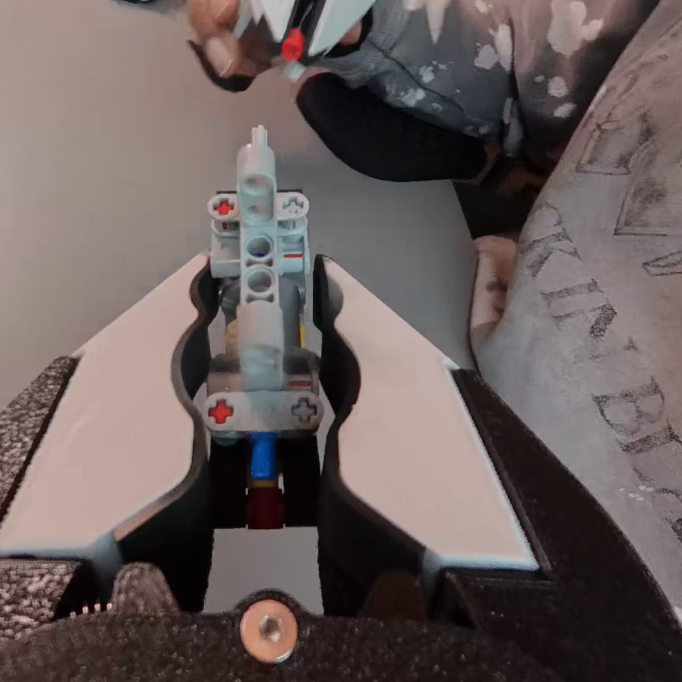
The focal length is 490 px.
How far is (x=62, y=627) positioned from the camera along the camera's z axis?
0.163 feet

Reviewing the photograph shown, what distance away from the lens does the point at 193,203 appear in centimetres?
28.5

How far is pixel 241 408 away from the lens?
9.5 cm

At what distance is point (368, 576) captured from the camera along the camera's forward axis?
7.6 cm

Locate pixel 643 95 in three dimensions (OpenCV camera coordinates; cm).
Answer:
(15.9, -13.6, 29.1)

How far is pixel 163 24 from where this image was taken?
0.384 meters

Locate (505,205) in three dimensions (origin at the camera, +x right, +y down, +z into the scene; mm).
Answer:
(150, -132, 496)

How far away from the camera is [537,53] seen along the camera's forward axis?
1.271 feet

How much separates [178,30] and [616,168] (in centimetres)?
35.1

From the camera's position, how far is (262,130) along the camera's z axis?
4.89 inches

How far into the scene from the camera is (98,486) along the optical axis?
0.222 ft

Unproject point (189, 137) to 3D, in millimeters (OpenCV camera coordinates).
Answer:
(-107, -141, 318)

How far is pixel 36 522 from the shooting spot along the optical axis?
6.2cm
